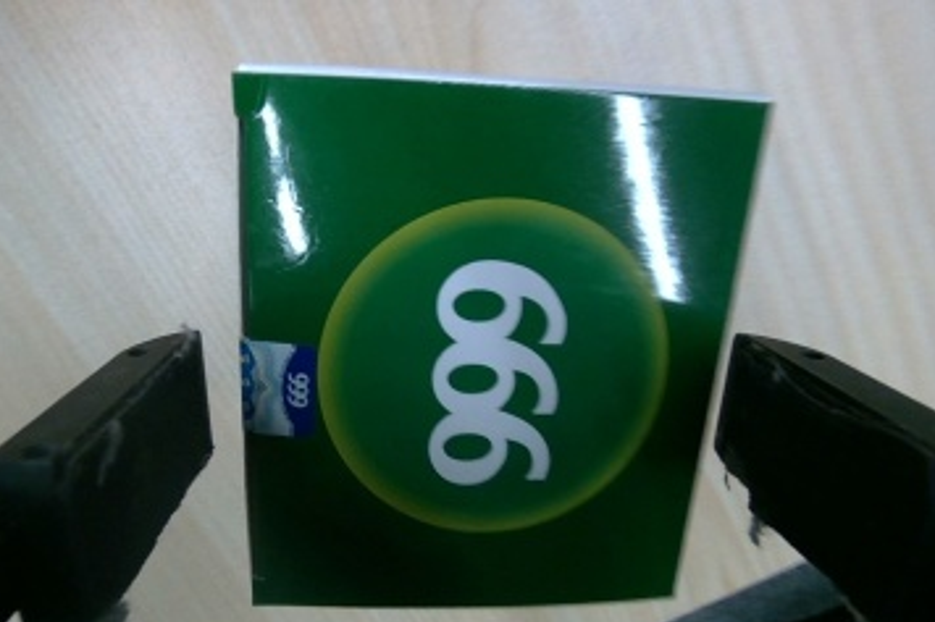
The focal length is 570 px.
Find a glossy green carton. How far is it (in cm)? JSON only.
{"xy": [492, 221], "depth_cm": 8.5}
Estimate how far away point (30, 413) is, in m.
0.17
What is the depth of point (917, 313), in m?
0.18
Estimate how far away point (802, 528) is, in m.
0.07
